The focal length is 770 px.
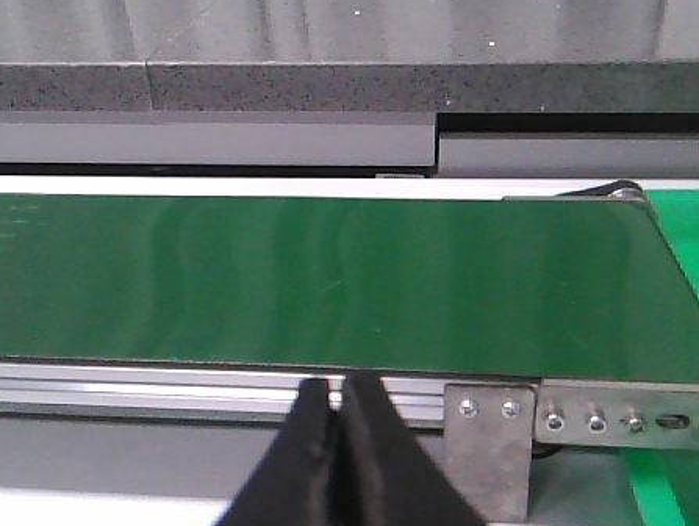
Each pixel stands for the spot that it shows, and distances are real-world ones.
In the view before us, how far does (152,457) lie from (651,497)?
0.213m

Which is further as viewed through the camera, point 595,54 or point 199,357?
point 595,54

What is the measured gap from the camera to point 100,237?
39.7 centimetres

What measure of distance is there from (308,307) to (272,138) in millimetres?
305

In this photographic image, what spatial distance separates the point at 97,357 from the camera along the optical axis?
0.308m

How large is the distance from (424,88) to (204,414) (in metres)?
0.341

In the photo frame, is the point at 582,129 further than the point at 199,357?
Yes

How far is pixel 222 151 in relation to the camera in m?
0.623

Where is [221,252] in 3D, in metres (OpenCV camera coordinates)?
(-0.064, -0.005, 0.380)

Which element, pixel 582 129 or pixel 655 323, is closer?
pixel 655 323

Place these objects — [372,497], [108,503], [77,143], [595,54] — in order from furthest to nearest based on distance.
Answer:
1. [77,143]
2. [595,54]
3. [108,503]
4. [372,497]

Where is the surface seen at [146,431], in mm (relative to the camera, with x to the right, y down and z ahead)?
(-98, 81, 376)

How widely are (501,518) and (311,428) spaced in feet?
0.827

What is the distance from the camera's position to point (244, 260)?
1.220 feet

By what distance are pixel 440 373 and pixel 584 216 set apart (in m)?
0.153

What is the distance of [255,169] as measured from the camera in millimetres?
633

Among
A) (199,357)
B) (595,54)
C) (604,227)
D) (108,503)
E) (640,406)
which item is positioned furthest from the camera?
(595,54)

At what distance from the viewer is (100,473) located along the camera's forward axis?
35.1 cm

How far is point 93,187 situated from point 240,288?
316mm

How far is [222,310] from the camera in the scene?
335mm

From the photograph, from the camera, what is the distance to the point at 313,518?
0.254ft

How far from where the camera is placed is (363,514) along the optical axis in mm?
80

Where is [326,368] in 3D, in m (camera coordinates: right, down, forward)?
(-0.009, 0.041, 0.301)
